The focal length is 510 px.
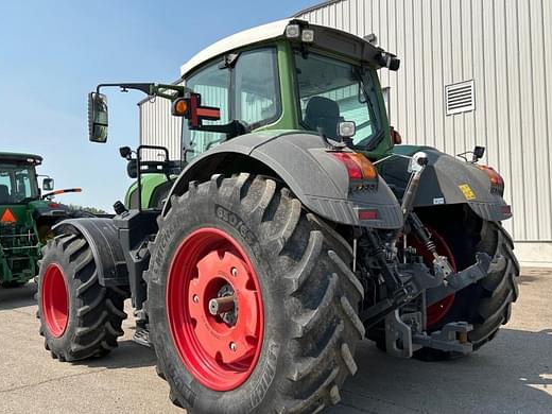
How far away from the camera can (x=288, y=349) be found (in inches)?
96.1

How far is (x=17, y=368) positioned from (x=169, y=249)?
223 cm

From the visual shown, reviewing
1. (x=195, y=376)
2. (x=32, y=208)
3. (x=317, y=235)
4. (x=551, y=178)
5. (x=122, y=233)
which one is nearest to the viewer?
(x=317, y=235)

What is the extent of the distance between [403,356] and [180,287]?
142cm

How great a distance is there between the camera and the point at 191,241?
10.1 feet

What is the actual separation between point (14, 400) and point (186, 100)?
2.44m

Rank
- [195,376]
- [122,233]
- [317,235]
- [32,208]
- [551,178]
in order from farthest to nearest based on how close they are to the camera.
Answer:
[551,178], [32,208], [122,233], [195,376], [317,235]

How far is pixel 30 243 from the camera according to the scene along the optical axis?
8989 mm

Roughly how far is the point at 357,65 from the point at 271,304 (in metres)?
2.26

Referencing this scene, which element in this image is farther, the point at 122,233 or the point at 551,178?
the point at 551,178

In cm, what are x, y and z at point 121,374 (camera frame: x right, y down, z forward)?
(-125, 136, 409)

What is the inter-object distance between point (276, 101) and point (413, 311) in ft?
5.53

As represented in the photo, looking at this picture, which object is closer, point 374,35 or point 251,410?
point 251,410

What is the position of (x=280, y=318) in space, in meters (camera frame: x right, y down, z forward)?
(0.02, 0.55, 2.48)

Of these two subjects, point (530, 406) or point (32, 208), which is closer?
point (530, 406)

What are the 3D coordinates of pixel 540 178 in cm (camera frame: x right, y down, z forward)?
(621, -66, 1199)

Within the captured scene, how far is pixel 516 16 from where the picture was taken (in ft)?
40.0

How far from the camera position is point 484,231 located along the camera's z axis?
3.82 m

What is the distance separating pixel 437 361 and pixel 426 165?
1.86m

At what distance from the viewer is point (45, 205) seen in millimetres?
9366

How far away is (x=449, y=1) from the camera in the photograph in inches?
521

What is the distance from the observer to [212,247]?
10.3 feet

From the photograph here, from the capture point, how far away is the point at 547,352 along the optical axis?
4553mm
